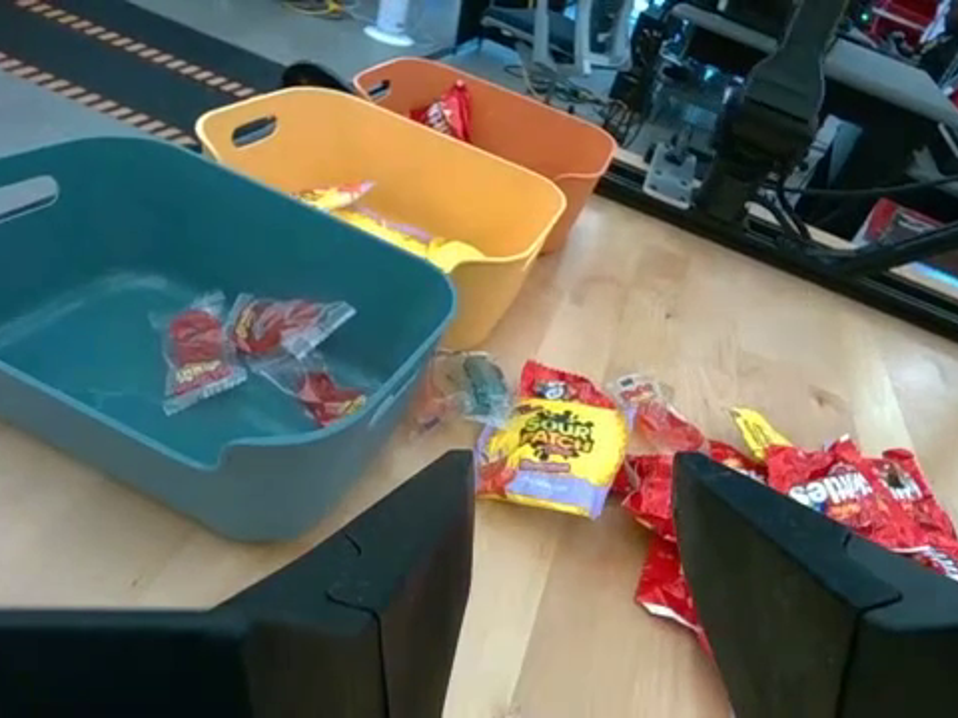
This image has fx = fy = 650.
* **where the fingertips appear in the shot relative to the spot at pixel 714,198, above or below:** below
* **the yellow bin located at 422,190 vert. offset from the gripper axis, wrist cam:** 15 mm up
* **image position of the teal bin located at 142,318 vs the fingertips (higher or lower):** higher
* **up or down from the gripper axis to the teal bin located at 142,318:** down
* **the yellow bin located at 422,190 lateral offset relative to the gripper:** 87 mm to the left
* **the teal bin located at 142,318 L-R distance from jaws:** 211 mm to the left
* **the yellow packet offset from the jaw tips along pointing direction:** 195 mm
